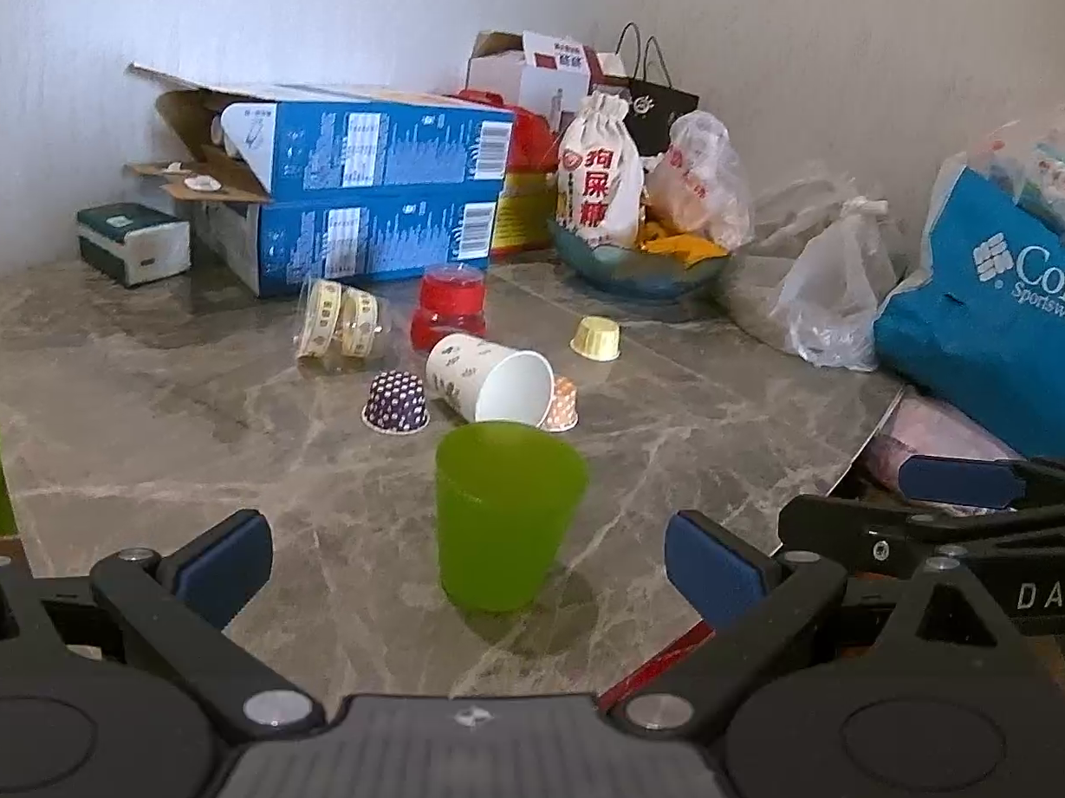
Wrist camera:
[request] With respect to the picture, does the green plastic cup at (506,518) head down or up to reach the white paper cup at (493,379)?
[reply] up
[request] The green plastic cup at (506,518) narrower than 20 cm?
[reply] yep
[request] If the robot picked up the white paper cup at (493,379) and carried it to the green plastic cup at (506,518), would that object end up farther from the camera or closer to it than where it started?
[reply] closer
